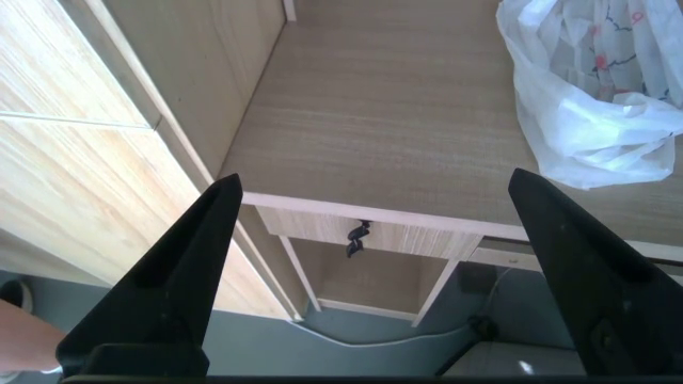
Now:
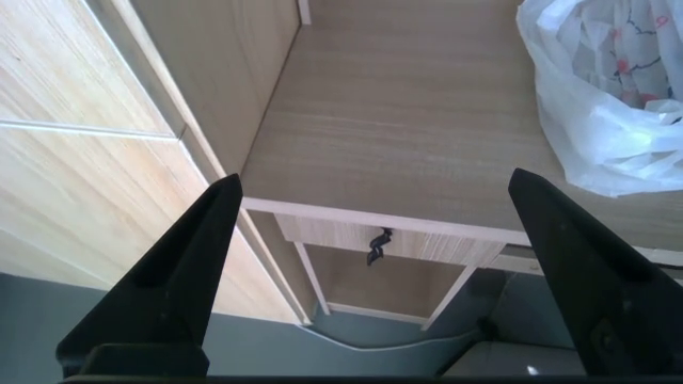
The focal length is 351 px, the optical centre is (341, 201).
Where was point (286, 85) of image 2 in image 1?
[269, 81]
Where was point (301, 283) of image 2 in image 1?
[290, 278]
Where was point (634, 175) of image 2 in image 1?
[603, 167]
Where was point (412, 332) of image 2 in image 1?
[403, 328]
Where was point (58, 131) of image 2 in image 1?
[36, 122]
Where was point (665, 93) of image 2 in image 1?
[640, 88]
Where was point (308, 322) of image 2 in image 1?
[299, 318]
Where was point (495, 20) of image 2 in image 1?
[478, 17]
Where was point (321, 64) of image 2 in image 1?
[305, 60]
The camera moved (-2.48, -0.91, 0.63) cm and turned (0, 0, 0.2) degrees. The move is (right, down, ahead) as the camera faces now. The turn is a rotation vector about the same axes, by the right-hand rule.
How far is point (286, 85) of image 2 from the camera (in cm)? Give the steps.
Match in image 1: (269, 81)
Lens distortion: small
With the camera's turn undone = (269, 81) rotated by (0, 0, -0.2) degrees = (269, 81)
Disparity in x = 269 - 286 = -17 px
Pixels from centre = 269 - 341 = -72 px
Depth = (focal length × move right - pixels from centre × move ahead) / disparity = (351 × (-2.48) - (-72) × 0.63) / (-17) = (-870.48 - (-45.36)) / (-17) = -825.12 / (-17) = 48.5 cm
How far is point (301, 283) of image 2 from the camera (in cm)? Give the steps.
Match in image 1: (290, 278)
Lens distortion: small
With the camera's turn undone = (290, 278) rotated by (0, 0, -0.2) degrees = (290, 278)
Disparity in x = 290 - 301 = -11 px
Pixels from centre = 290 - 341 = -51 px
Depth = (focal length × move right - pixels from centre × move ahead) / disparity = (351 × (-2.48) - (-51) × 0.63) / (-11) = (-870.48 - (-32.13)) / (-11) = -838.35 / (-11) = 76.2 cm
